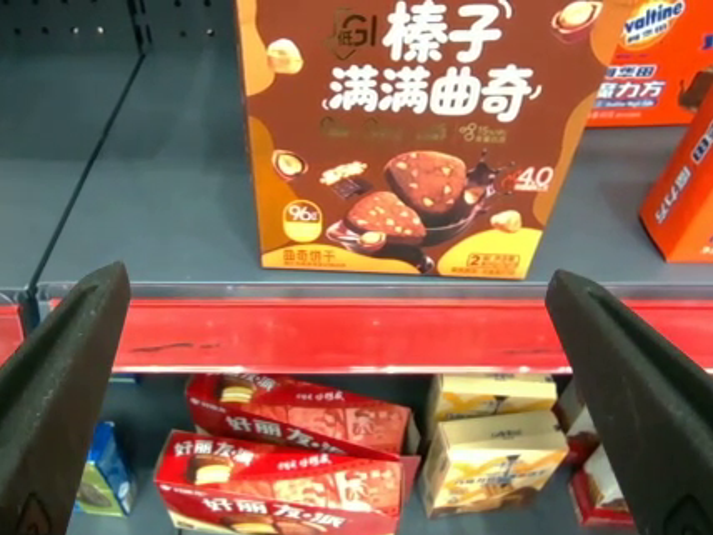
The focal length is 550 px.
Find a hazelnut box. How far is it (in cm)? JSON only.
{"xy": [417, 134], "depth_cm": 21.7}
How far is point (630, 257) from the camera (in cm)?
28.6
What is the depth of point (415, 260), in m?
0.27
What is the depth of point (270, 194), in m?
0.24
